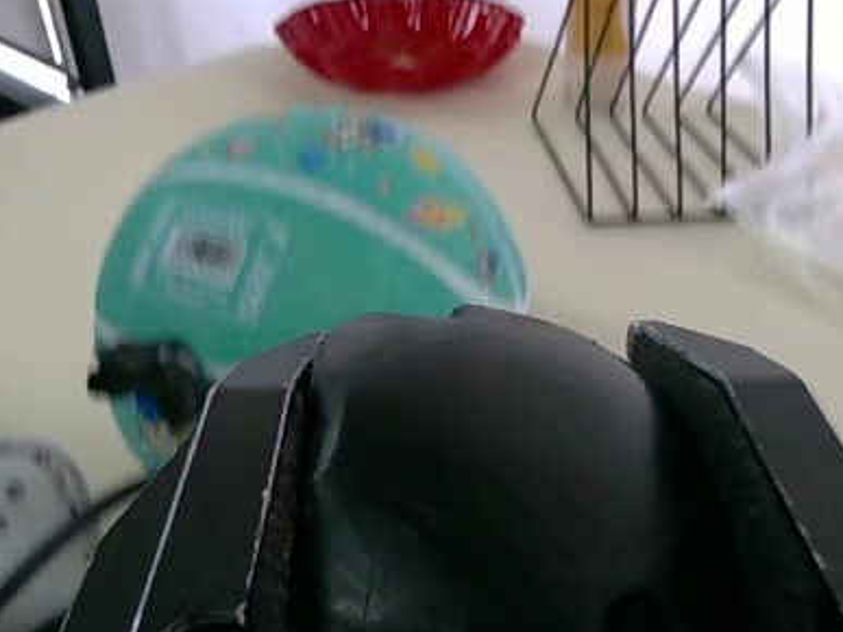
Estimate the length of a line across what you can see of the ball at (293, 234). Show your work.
Actual size ≈ 14.4 cm
Opposite edges: (101, 278), (486, 192)
Apparent size = √((486 − 101)² + (278 − 192)²) = 394 px
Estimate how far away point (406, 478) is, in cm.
6.6
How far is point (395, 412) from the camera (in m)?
0.069
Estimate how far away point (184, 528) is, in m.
0.062
